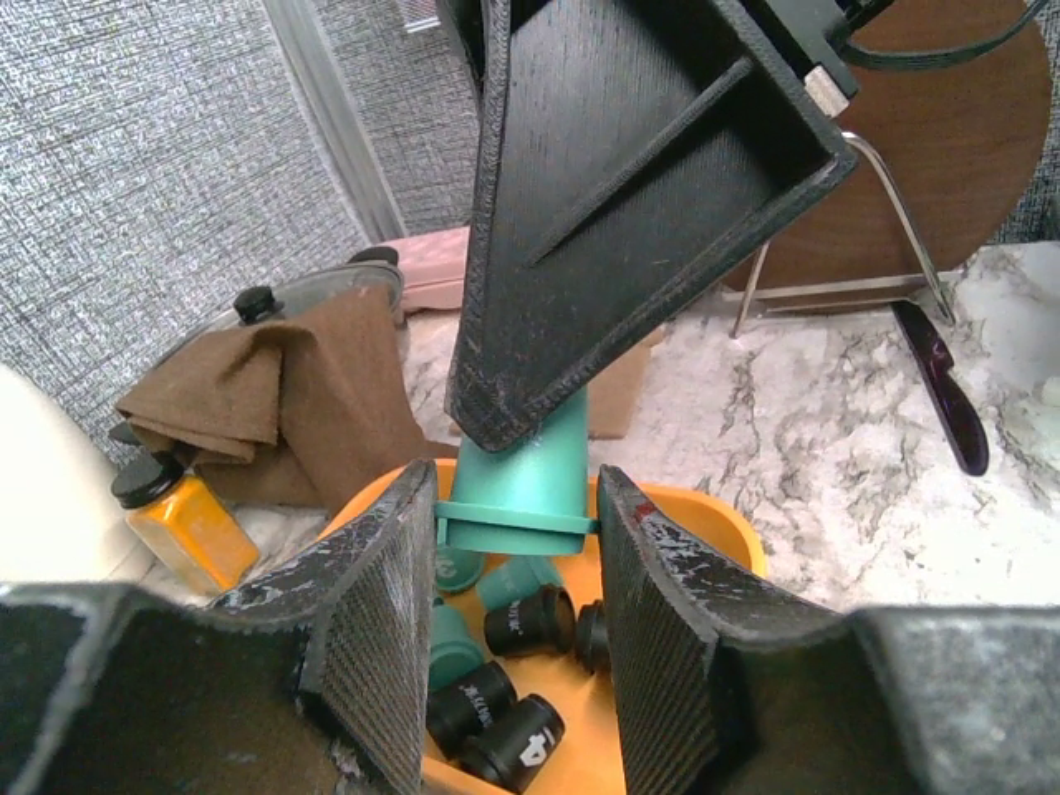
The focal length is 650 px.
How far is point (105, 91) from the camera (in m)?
0.608
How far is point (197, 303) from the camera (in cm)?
70.8
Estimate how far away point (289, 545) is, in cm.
48.8
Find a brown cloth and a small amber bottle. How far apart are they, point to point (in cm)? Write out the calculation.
Brown cloth: pixel (289, 413), depth ≈ 45.2 cm
Small amber bottle: pixel (174, 512), depth ≈ 42.1 cm
Difference in the image plane ≈ 9.1 cm
Depth difference = 45.2 - 42.1 = 3.1 cm
Straight-line distance = √(difference in the image plane² + depth difference²) = √(9.1² + 3.1²) = 9.6 cm
